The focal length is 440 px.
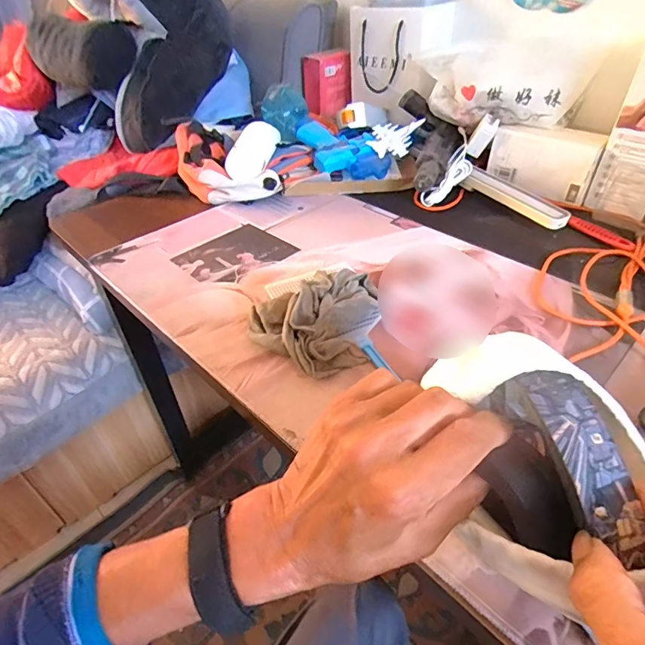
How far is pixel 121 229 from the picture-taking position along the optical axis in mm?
758

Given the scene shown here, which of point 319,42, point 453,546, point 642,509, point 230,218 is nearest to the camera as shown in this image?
point 642,509

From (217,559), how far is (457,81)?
2.522 ft

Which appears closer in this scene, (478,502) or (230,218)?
(478,502)

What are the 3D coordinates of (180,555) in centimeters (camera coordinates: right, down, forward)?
(-8.1, 13.2, 25.0)

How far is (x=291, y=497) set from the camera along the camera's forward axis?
248 mm

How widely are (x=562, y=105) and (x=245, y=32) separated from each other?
0.65m

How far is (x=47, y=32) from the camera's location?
3.118 ft

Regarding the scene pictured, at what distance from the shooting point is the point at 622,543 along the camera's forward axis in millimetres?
200

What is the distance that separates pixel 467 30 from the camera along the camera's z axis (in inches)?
32.17

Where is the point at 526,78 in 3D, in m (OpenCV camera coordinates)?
(0.319, -0.382, 0.692)

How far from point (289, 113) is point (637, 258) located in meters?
0.59

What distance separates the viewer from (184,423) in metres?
1.21

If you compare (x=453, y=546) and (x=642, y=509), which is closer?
(x=642, y=509)

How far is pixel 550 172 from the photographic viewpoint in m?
0.71

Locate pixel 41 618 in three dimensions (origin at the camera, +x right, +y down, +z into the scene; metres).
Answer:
(-0.154, 0.162, 0.242)

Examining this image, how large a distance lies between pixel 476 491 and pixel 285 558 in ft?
0.36

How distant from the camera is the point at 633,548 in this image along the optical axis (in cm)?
20.1

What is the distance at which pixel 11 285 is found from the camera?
1036 mm

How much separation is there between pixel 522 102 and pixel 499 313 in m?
0.41

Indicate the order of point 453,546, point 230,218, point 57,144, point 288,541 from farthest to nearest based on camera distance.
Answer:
point 57,144 → point 230,218 → point 453,546 → point 288,541

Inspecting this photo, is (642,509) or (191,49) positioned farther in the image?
(191,49)

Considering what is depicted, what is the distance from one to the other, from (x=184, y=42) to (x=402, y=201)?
0.55 metres
